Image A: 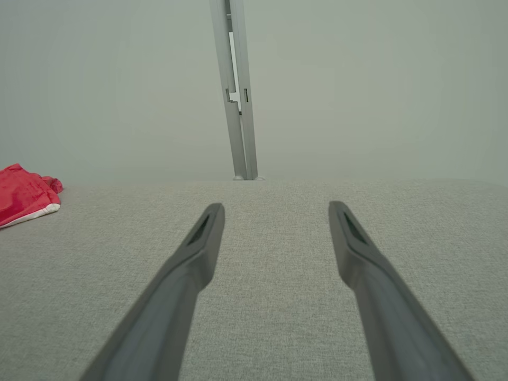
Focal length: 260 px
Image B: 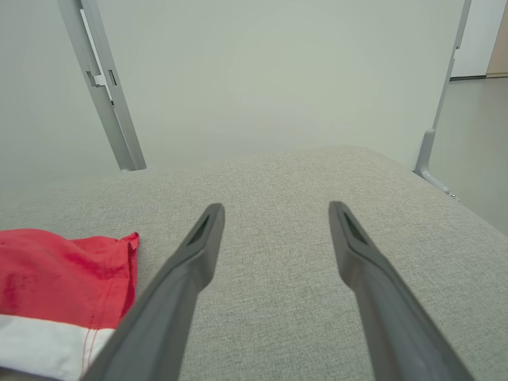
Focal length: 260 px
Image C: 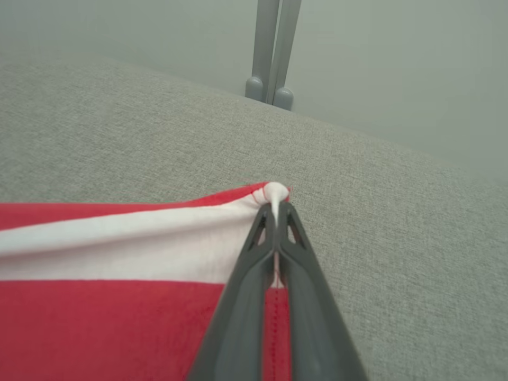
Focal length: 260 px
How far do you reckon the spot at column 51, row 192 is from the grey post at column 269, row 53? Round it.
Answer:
47 cm
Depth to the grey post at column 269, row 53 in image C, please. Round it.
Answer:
51 cm
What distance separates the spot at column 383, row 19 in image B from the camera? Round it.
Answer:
67 cm
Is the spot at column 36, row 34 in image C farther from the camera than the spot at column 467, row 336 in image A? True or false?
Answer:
true
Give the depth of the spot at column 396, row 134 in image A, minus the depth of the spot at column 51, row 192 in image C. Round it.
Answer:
53 cm
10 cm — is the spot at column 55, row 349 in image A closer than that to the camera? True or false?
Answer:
false
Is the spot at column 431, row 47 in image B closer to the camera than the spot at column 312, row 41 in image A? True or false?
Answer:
false
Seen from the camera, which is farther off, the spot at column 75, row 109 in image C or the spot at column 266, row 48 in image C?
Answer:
the spot at column 266, row 48 in image C
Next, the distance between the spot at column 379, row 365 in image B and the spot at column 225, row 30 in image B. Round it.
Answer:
71 cm
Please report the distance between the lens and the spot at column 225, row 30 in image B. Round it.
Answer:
62 cm
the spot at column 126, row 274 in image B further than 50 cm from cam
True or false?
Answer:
false
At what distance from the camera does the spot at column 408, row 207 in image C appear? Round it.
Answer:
19 cm
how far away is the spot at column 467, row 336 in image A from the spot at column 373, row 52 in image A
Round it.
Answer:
63 cm
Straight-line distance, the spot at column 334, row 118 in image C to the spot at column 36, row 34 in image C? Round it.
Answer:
76 cm
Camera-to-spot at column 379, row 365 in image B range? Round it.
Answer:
6 cm
